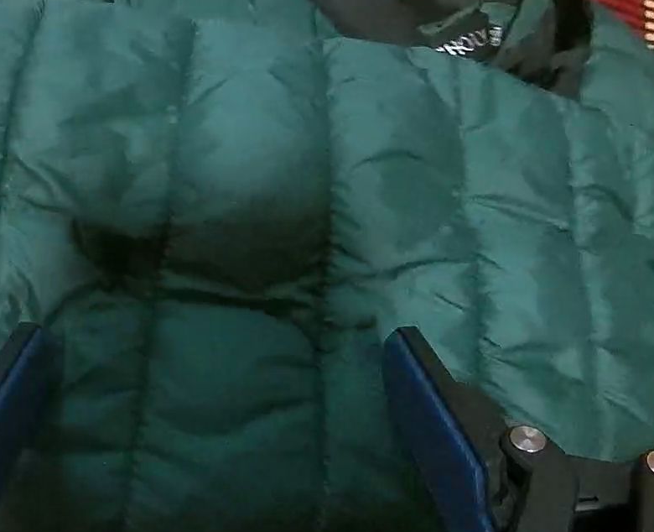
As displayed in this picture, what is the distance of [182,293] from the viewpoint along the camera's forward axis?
0.417 ft

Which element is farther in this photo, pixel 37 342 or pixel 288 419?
pixel 288 419

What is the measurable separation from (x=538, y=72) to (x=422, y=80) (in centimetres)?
8.6

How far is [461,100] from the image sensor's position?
0.568 feet

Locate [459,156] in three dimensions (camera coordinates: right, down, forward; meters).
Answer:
(0.045, -0.035, 0.166)

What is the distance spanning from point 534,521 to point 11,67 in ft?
0.54

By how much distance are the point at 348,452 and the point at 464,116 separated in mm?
116

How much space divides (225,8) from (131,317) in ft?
0.43

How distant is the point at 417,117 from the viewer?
16.4 centimetres

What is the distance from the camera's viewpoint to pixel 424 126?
6.47 inches

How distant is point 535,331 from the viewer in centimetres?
15.1

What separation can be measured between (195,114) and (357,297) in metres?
0.07

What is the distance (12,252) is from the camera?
0.370ft

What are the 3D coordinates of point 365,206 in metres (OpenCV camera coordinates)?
(0.011, -0.017, 0.149)

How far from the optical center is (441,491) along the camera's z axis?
88mm

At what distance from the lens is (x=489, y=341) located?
0.483 feet

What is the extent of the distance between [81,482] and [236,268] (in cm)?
6.8

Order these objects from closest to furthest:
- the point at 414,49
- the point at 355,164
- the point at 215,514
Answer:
the point at 215,514 < the point at 355,164 < the point at 414,49

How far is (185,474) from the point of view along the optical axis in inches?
4.44

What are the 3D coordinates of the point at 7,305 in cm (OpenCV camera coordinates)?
(-7.8, 1.2, 11.0)

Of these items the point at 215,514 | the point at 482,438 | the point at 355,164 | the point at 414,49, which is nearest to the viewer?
the point at 482,438

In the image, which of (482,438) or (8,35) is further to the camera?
(8,35)
